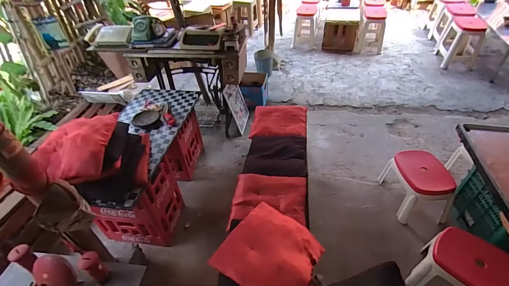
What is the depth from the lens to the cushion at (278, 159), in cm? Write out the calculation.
Edge pixels: (245, 159), (306, 162)
Real size across the view ≈ 33.9 cm
Size in pixels = √((306 − 245)² + (162 − 159)²) = 61 px
Focal length ≈ 270 px
Depth = focal length × real size ÷ size in pixels = 270 × 33.9 ÷ 61 = 150.0 cm
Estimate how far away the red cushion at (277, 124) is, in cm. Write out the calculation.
Edge pixels: (252, 122), (307, 120)
Real size across the view ≈ 33.7 cm
Size in pixels = √((307 − 252)² + (122 − 120)²) = 55 px
Depth = focal length × real size ÷ size in pixels = 270 × 33.7 ÷ 55 = 165.4 cm
